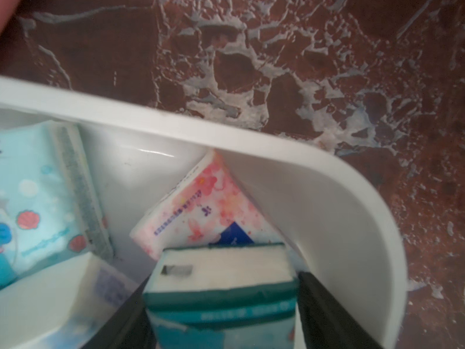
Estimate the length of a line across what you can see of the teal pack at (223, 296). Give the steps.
Physical span ~ 5.0 cm
Endpoints: (143, 296), (296, 296)
Span in the image = 296 - 143 = 153 px
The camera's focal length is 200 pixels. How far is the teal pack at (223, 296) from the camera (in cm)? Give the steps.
Depth = focal length * physical span / span in the image = 200 * 5.0 / 153 = 6.5 cm
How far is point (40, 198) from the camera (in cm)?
8.3
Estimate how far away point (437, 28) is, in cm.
11.8
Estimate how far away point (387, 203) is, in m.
0.132
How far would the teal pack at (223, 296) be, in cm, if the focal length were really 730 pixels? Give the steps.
Depth = focal length * physical span / span in the image = 730 * 5.0 / 153 = 23.9 cm
